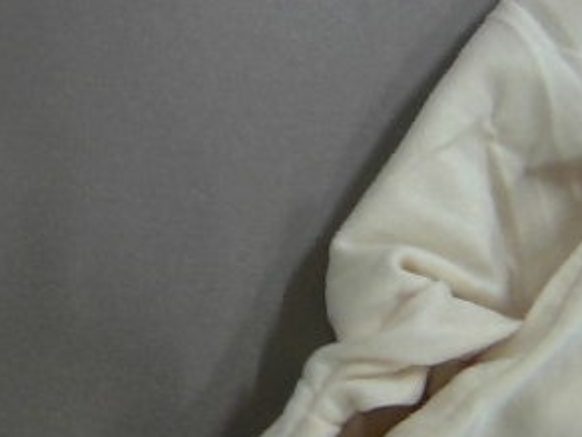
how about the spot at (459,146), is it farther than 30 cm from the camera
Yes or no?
No.
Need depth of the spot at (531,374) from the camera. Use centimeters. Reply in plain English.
I'd estimate 19.9 cm.
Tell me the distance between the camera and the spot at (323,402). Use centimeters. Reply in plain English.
About 17.7 cm from the camera.
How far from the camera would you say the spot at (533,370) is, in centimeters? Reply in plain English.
Somewhere near 19.8 cm.
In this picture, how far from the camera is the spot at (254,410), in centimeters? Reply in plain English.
Its depth is about 18.4 cm.
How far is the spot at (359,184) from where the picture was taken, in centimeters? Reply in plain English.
Looks like 20.3 cm.
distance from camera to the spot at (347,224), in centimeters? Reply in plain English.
Close to 19.3 cm.
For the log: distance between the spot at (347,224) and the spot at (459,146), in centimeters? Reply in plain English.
3.2 cm
